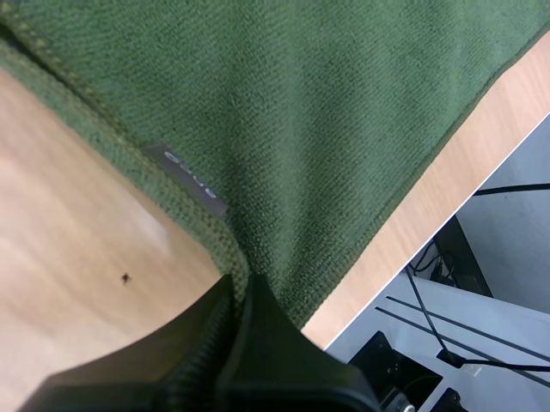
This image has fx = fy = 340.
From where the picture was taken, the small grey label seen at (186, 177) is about 5.1 inches away.
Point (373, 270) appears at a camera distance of 7.1 inches.
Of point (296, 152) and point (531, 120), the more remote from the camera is point (531, 120).
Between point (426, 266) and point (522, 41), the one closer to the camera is point (522, 41).
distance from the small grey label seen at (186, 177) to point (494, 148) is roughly 8.1 inches
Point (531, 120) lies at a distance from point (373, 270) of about 6.9 inches.
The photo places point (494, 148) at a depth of 8.8 inches.
